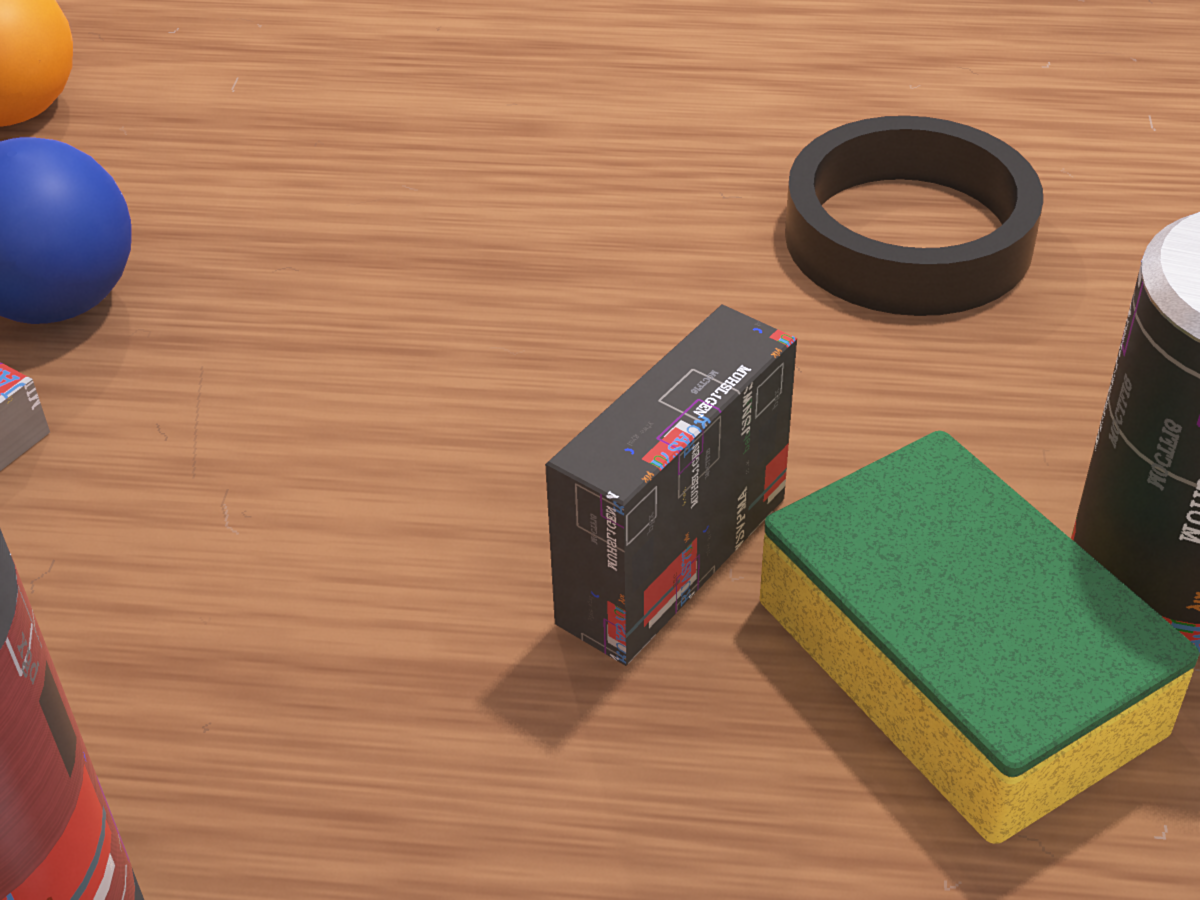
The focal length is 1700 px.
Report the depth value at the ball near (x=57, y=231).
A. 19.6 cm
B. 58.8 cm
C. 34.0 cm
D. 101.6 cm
B. 58.8 cm
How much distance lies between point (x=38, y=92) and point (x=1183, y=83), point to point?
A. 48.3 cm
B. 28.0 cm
A. 48.3 cm
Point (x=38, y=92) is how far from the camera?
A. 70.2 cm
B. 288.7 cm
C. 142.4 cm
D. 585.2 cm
A. 70.2 cm
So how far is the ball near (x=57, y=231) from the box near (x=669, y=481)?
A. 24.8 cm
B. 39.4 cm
A. 24.8 cm
